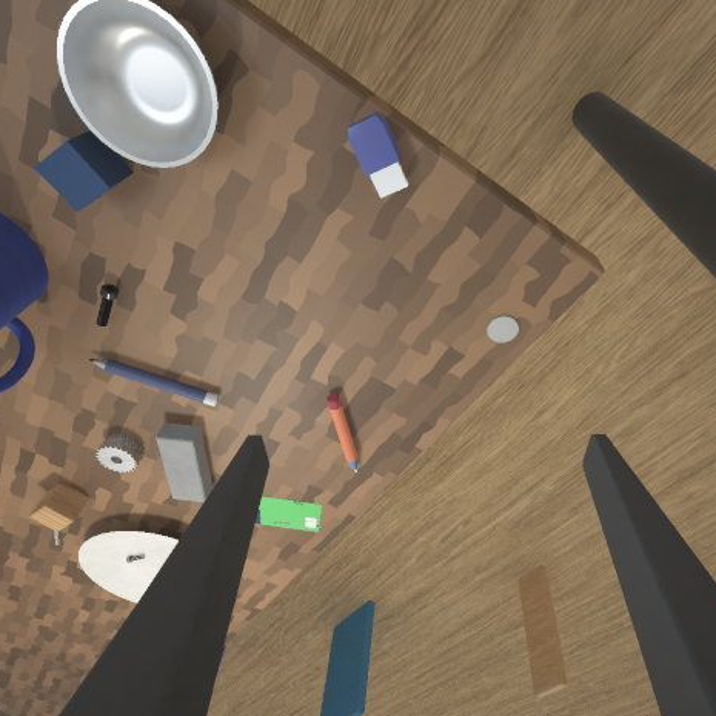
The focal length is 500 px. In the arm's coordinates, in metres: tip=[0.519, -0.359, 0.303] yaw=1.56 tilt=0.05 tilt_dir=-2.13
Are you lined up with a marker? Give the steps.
Marker: at (342, 430)
Going straight down, the gripper lands at: (432, 150)
Offset right in the image ≈ -0.079 m
Offset up in the image ≈ -0.247 m
Image right, in the arm's axes = (cos(yaw), sin(yaw)) = (cos(1.56), sin(1.56)) = (0.011, 1.000)
Image up, in the arm's axes = (-sin(yaw), cos(yaw)) = (-1.000, 0.011)
Move = offset right × image right + offset up × image up = -0.079 × (0.011, 1.000) + (-0.247) × (-1.000, 0.011) = (0.246, -0.082) m
Goal = tip + move = (0.519, -0.359) + (0.246, -0.082) = (0.765, -0.441) m
Length of the move = √(0.246² + (-0.082)²) = 0.259 m
Lined up (within 0.02 m)? 0.259 ≥ 0.02, so no
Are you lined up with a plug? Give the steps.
Plug: at (378, 153)
Going straight down, the gripper lands at: (432, 150)
Offset right in the image ≈ -0.034 m
Offset up in the image ≈ 0.002 m
Image right, in the arm's axes = (cos(yaw), sin(yaw)) = (cos(1.56), sin(1.56)) = (0.011, 1.000)
Image up, in the arm's axes = (-sin(yaw), cos(yaw)) = (-1.000, 0.011)
Move = offset right × image right + offset up × image up = -0.034 × (0.011, 1.000) + 0.002 × (-1.000, 0.011) = (-0.002, -0.034) m
Goal = tip + move = (0.519, -0.359) + (-0.002, -0.034) = (0.517, -0.393) m
Length of the move = √((-0.002)² + (-0.034)²) = 0.034 m
Lined up (within 0.02 m)? 0.034 ≥ 0.02, so no
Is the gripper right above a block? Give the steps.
Block: at (83, 170)
Going straight down, the gripper lands at: (432, 150)
Offset right in the image ≈ -0.215 m
Offset up in the image ≈ -0.004 m
Image right, in the arm's axes = (cos(yaw), sin(yaw)) = (cos(1.56), sin(1.56)) = (0.011, 1.000)
Image up, in the arm's axes = (-sin(yaw), cos(yaw)) = (-1.000, 0.011)
Move = offset right × image right + offset up × image up = -0.215 × (0.011, 1.000) + (-0.004) × (-1.000, 0.011) = (0.002, -0.215) m
Goal = tip + move = (0.519, -0.359) + (0.002, -0.215) = (0.521, -0.574) m
Length of the move = √(0.002² + (-0.215)²) = 0.215 m
Lined up (within 0.02 m)? 0.215 ≥ 0.02, so no
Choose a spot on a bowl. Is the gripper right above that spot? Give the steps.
Bowl: at (137, 80)
Going straight down, the gripper lands at: (432, 150)
Offset right in the image ≈ -0.179 m
Offset up in the image ≈ 0.040 m
Image right, in the arm's axes = (cos(yaw), sin(yaw)) = (cos(1.56), sin(1.56)) = (0.011, 1.000)
Image up, in the arm's axes = (-sin(yaw), cos(yaw)) = (-1.000, 0.011)
Move = offset right × image right + offset up × image up = -0.179 × (0.011, 1.000) + 0.040 × (-1.000, 0.011) = (-0.042, -0.179) m
Goal = tip + move = (0.519, -0.359) + (-0.042, -0.179) = (0.477, -0.538) m
Length of the move = √((-0.042)² + (-0.179)²) = 0.184 m
Lined up (within 0.02 m)? 0.184 ≥ 0.02, so no
